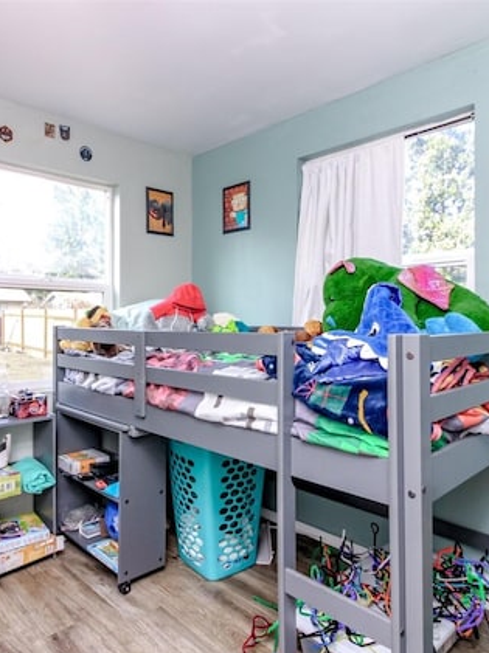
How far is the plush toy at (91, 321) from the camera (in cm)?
231.6
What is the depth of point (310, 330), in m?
1.726
